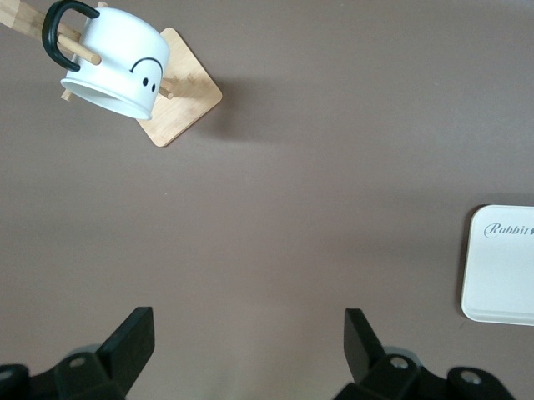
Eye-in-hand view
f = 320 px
Which way to the cup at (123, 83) from the tool tip, left or right?
With respect to the fingers, the cup is located on the left.
By how much should the gripper move forward to bring its tips level with the cup (centimeters)? Roughly is fine.
The forward distance from the fingertips along the approach axis to the cup is 18 cm.
